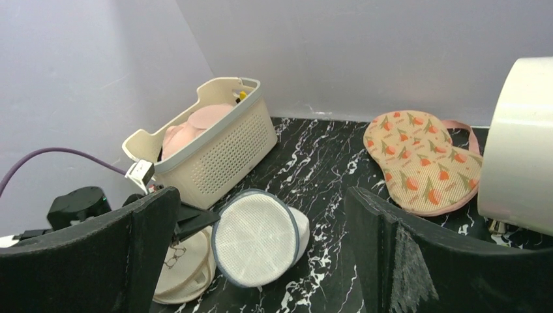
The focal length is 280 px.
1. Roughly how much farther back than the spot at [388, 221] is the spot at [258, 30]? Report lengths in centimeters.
72.2 cm
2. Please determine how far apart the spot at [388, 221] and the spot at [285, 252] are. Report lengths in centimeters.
41.8 cm
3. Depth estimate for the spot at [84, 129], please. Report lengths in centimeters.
75.2 cm
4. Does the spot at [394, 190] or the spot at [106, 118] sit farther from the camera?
The spot at [106, 118]
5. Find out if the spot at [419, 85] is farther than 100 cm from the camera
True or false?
False
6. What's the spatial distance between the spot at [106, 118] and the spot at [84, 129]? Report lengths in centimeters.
6.3 cm
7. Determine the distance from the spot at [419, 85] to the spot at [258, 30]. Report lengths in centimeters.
46.5 cm
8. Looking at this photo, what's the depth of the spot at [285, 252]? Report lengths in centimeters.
49.0 cm
